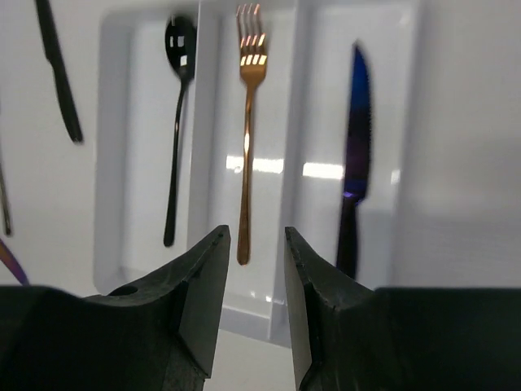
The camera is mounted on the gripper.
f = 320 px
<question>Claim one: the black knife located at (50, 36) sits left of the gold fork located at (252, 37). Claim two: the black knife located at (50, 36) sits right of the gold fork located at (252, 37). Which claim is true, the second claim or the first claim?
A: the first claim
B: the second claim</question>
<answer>A: the first claim</answer>
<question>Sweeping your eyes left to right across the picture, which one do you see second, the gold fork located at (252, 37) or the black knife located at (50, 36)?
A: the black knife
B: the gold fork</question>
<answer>B: the gold fork</answer>
